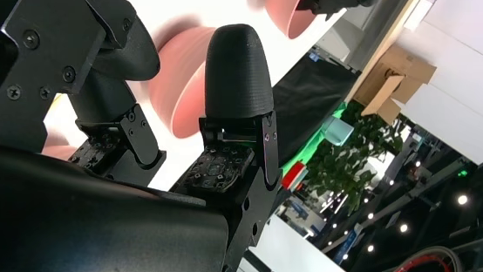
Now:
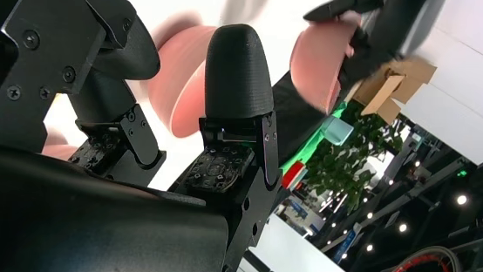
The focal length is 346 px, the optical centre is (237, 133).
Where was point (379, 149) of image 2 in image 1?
[380, 149]
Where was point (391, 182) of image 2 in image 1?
[391, 182]
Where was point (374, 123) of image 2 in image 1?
[374, 123]
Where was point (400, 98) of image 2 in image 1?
[400, 98]
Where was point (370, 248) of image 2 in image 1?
[371, 248]
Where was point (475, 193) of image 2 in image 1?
[476, 193]
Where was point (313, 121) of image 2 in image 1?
[313, 122]
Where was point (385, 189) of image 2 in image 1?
[386, 190]
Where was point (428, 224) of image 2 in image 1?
[429, 224]
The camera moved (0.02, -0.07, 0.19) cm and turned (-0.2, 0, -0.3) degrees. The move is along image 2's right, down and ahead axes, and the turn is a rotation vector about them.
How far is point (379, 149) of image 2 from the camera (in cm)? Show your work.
Same point in image 1: (380, 149)
Lens distortion: small
Corrected for the turn = (380, 149) rotated by (0.2, 0, 0.3) degrees = (380, 149)
Parallax in x = 380 - 379 = 1 px, too small to triangulate
Depth by eye ~ 365.0 cm
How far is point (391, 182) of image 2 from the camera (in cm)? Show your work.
Same point in image 1: (391, 182)
Lens distortion: small
Corrected for the turn = (391, 182) rotated by (0.2, 0, 0.3) degrees = (391, 182)
Parallax in x = 391 - 391 = 0 px, too small to triangulate
Depth by eye ~ 474.7 cm
